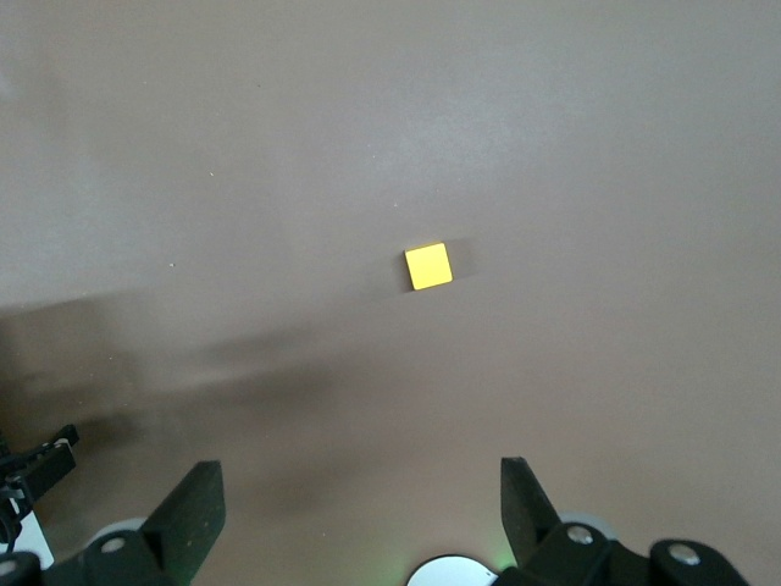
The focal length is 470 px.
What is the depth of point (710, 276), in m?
0.646
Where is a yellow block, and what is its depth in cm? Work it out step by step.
Location: (427, 261)
Edges: (424, 247), (434, 286)
Apparent size = √((434 - 424)² + (286 - 247)²) = 40 px
True size ≈ 5.1 cm
Depth = focal length · true size / apparent size = 470 · 5.1 / 40 = 59.9 cm
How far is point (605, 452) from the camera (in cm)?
69.3
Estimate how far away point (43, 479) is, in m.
0.542
